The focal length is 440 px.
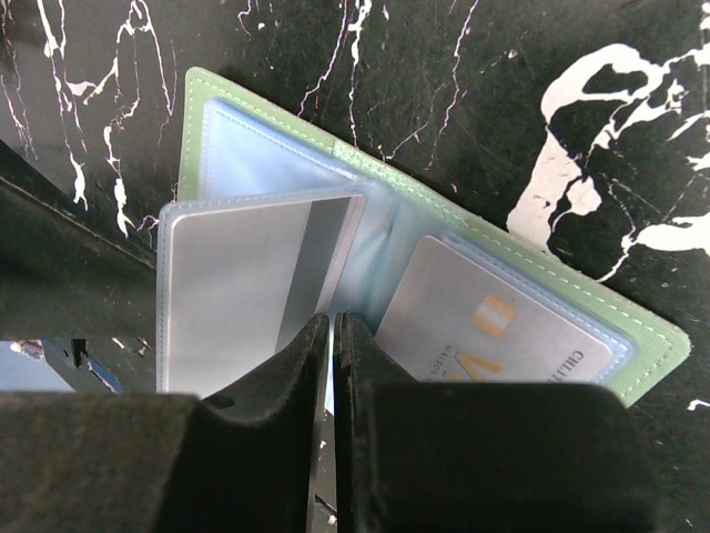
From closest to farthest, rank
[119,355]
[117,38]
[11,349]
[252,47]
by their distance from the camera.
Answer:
1. [252,47]
2. [117,38]
3. [119,355]
4. [11,349]

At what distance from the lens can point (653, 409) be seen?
11.0cm

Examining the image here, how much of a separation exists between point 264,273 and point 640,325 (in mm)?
93

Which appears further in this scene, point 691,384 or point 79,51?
point 79,51

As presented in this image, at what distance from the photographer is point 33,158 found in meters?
0.233

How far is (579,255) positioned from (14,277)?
0.470 ft

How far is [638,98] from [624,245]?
0.104ft

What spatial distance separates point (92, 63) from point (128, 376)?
19.7cm

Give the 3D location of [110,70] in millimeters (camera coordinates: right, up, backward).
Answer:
(-97, 79, -170)

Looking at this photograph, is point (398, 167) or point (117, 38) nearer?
point (398, 167)

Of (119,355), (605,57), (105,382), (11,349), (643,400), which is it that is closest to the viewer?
(605,57)

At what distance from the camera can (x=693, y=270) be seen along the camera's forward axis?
0.094 meters

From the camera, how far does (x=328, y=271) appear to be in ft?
0.438

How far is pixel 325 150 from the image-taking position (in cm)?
13.0

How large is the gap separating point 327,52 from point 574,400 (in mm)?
112

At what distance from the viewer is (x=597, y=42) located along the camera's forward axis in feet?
0.286

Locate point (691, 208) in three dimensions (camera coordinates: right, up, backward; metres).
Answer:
(0.070, 0.013, -0.090)

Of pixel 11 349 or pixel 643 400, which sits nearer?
pixel 643 400

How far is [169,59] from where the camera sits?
0.151 metres

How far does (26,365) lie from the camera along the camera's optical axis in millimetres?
410

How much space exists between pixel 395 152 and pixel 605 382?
81 mm

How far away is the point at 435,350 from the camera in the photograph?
0.128m

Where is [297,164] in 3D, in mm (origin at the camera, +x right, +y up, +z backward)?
(-18, 32, -133)
